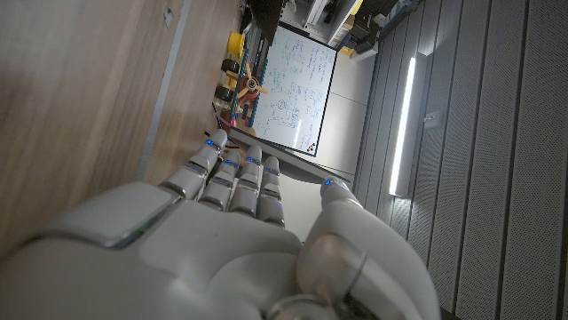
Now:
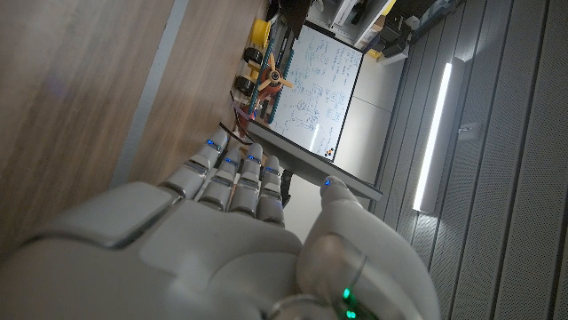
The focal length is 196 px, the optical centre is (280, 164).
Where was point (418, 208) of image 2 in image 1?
[394, 193]
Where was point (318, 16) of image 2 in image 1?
[291, 16]
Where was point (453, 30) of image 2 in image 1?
[415, 27]
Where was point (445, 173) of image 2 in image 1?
[415, 159]
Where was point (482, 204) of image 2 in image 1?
[446, 184]
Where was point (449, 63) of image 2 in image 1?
[414, 58]
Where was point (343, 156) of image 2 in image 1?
[324, 150]
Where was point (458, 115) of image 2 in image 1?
[423, 105]
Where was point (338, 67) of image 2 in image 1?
[314, 65]
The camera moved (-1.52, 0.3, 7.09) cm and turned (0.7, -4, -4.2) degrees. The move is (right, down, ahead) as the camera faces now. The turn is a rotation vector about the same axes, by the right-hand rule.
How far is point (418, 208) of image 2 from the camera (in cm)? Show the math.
Match in image 1: (394, 193)
Lens distortion: small
With the camera's turn undone = (394, 193) rotated by (-0.7, 4, 4.2) degrees = (411, 206)
Shift in x = 411 - 418 = -7 px, too small to triangulate
Depth ≈ 154.7 cm
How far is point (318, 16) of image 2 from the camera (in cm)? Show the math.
Match in image 1: (291, 16)
Lens distortion: small, but non-square pixels can throw off triangulation
Depth ≈ 210.6 cm
